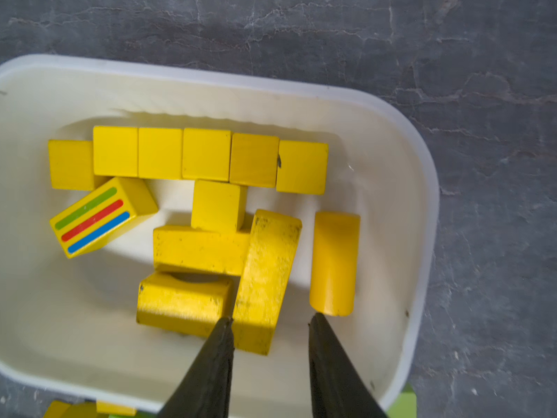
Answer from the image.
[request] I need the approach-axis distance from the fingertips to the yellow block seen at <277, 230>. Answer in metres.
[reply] 0.066 metres
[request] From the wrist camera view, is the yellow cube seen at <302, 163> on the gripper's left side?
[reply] no
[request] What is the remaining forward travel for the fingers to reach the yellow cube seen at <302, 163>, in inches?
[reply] 3.2 inches
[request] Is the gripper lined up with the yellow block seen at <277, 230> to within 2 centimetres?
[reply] yes
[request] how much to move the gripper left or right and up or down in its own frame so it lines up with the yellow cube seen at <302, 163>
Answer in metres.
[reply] right by 0.021 metres, up by 0.042 metres
